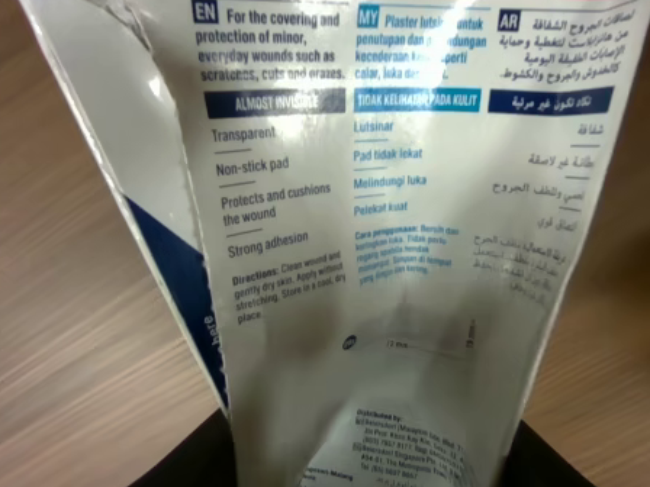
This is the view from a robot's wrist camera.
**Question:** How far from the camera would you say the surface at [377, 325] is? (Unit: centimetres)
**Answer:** 9.0 cm

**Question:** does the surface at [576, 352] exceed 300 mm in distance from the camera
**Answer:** no

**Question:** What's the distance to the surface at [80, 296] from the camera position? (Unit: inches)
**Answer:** 7.9 in

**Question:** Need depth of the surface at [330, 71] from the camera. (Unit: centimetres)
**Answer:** 8.9 cm

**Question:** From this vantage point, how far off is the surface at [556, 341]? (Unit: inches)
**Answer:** 6.4 in

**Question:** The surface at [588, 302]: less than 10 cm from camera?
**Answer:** no

